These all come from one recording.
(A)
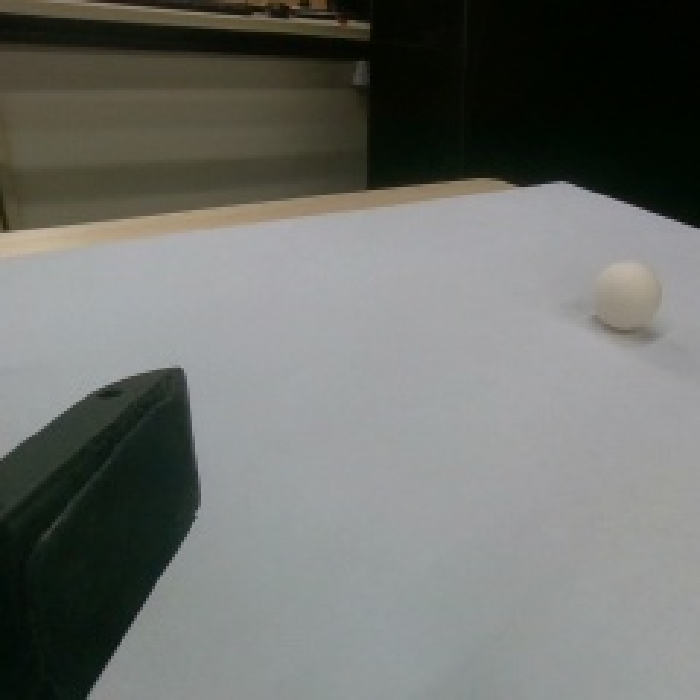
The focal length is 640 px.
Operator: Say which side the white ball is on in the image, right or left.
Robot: right
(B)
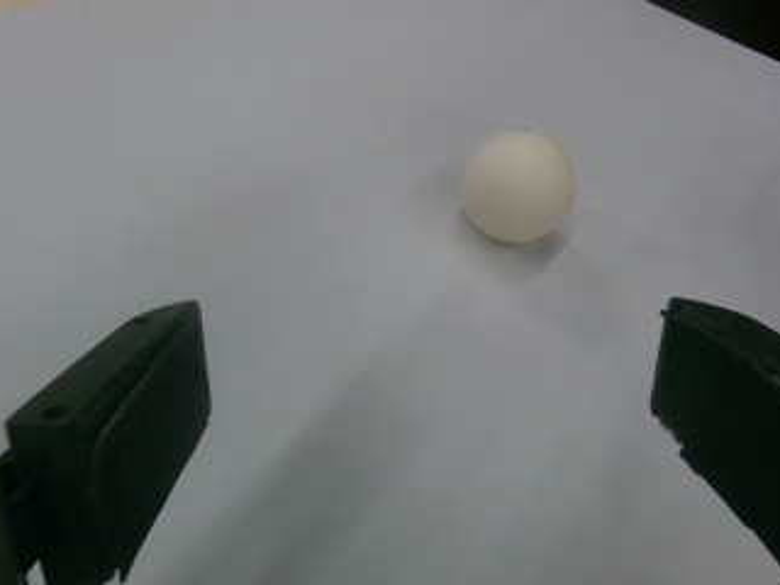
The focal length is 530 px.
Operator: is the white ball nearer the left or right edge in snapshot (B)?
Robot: right
